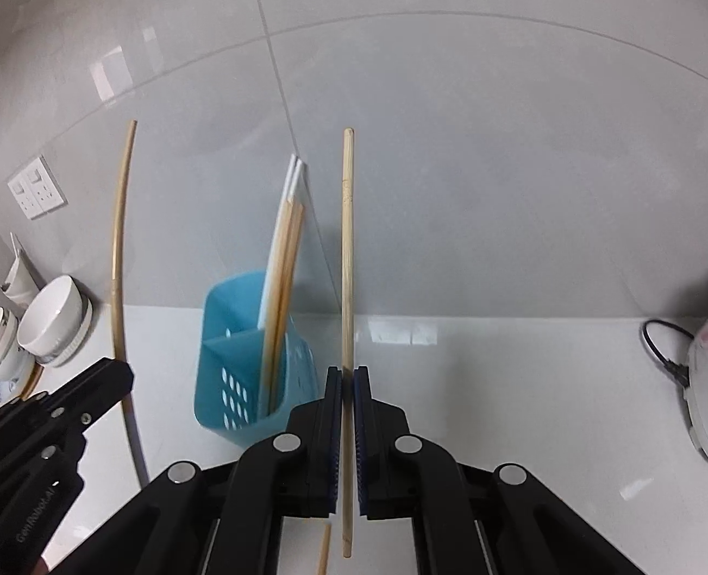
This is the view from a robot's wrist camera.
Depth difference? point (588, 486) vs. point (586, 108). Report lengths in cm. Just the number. 4.1
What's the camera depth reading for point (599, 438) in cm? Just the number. 25.7
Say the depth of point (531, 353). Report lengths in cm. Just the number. 34.5
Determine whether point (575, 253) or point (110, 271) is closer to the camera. point (575, 253)
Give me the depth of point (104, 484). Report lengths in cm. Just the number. 28.7
